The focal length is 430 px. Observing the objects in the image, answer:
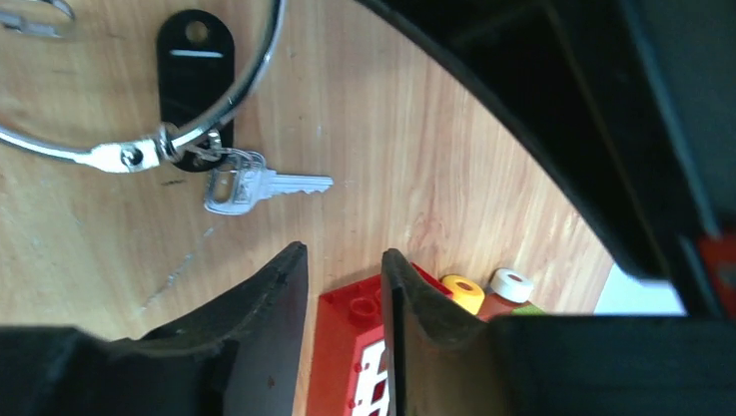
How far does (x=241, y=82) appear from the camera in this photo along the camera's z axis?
135mm

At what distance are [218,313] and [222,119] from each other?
70mm

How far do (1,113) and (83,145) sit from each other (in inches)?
0.74

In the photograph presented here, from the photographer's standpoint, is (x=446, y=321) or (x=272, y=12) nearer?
(x=446, y=321)

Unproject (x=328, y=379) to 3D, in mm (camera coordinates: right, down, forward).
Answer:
(-20, 86, 216)

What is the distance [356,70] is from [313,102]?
22 millimetres

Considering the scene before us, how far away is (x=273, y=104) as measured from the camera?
0.484ft

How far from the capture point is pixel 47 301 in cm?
12.9

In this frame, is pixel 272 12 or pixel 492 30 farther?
pixel 272 12

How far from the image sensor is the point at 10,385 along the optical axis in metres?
0.031

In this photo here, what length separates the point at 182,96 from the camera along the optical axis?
4.94 inches

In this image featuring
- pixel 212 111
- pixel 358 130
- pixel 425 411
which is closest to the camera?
pixel 425 411

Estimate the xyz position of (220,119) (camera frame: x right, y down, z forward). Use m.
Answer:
(-0.046, -0.028, 0.132)

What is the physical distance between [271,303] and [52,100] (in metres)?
0.078

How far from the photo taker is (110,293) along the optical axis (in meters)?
0.140

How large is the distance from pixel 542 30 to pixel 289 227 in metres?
0.140

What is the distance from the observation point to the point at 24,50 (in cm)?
10.0

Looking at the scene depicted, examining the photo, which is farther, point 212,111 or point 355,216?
point 355,216

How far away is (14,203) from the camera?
0.112 m

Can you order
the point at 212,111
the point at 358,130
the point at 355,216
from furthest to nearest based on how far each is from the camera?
the point at 355,216 > the point at 358,130 > the point at 212,111

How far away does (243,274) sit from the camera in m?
0.172

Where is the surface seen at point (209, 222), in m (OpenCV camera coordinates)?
(-0.057, 0.005, 0.152)
